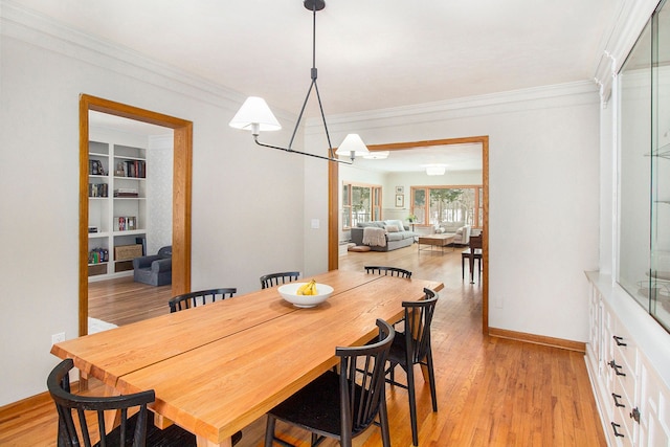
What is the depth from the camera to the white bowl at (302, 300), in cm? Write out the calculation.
Opposite edges: (278, 292), (333, 292)
True size parallel to the image plane ≈ 32.9 cm
Size in the image = 333 - 278 = 55 px
Focal length ≈ 360 px
Depth = focal length · true size / size in the image = 360 · 32.9 / 55 = 215.3 cm
